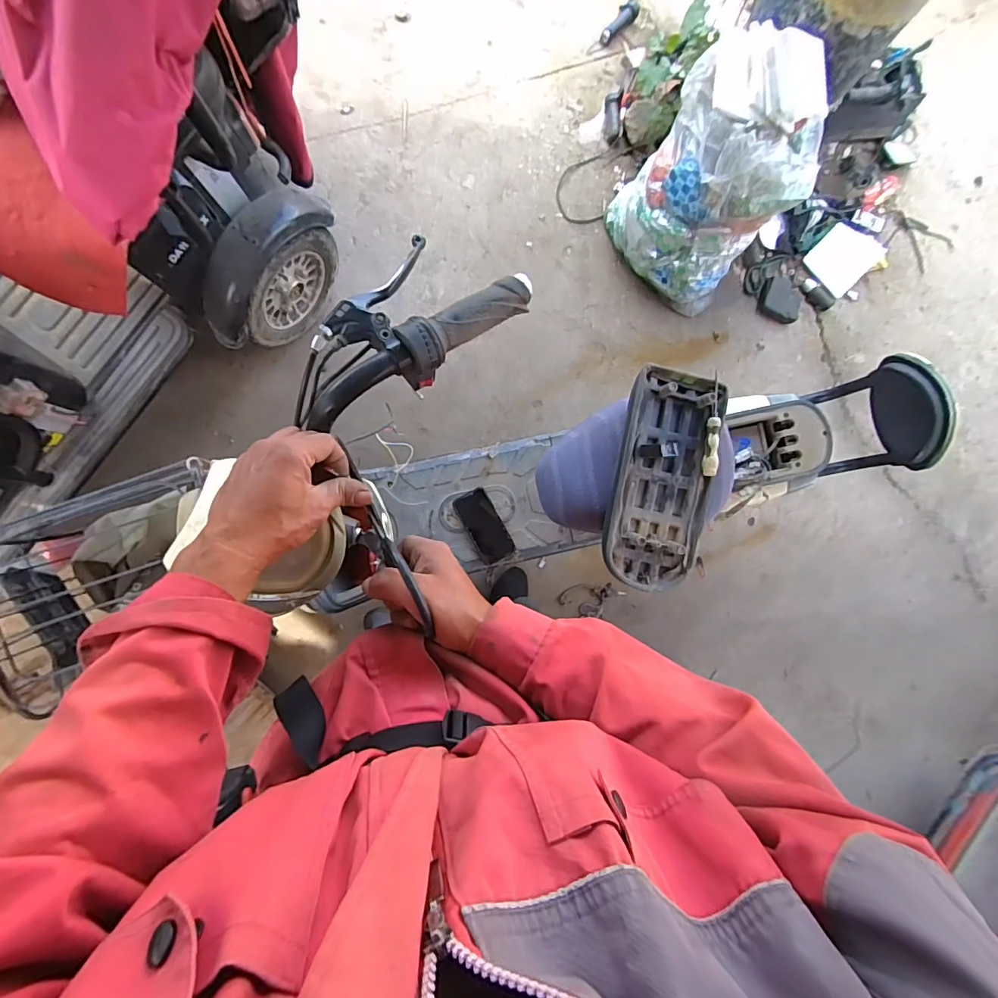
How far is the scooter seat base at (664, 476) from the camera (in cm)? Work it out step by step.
Opposite edges: (687, 372), (643, 589)
Physical size ≈ 30.4 cm
Size in the image = √((687 − 643)² + (589 − 372)²) = 221 px
Focal length ≈ 480 px
Distance from the camera = focal length × physical size ÷ size in the image = 480 × 30.4 ÷ 221 = 66.0 cm
